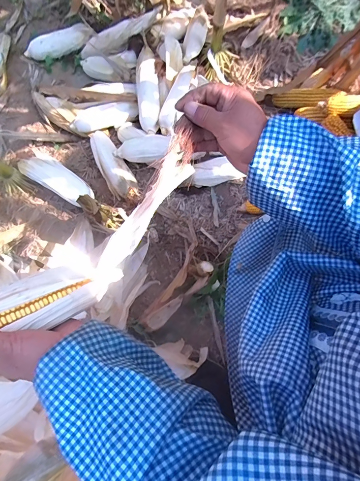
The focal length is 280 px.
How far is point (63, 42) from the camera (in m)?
0.822
